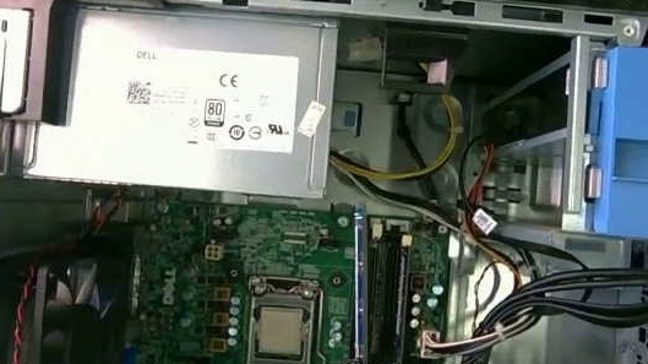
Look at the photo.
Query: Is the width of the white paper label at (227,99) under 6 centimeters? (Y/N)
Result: Y
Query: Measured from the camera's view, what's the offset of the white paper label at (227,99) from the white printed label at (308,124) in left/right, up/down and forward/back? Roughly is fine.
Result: Left: 4 centimeters, up: 1 centimeter, forward: 0 centimeters
